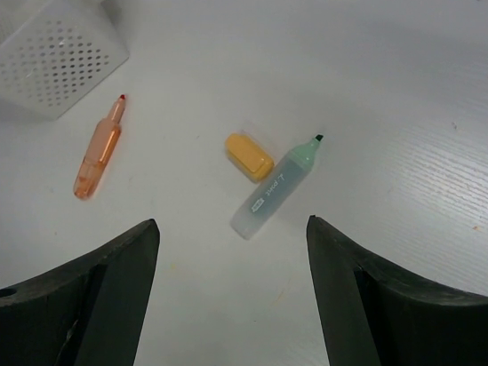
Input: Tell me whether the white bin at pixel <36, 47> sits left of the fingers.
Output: Yes.
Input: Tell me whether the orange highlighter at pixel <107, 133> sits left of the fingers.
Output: Yes.
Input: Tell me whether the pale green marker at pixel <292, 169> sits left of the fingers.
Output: No.
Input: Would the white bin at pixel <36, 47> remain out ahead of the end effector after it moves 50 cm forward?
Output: No.
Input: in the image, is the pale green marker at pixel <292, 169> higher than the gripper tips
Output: Yes.
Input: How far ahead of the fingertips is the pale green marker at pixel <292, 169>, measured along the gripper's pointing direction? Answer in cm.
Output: 11.1 cm ahead.
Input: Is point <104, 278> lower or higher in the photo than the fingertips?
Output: In the photo, point <104, 278> appears lower than the fingertips.
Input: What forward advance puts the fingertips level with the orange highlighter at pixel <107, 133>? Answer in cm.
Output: About 19.0 cm, forward only.
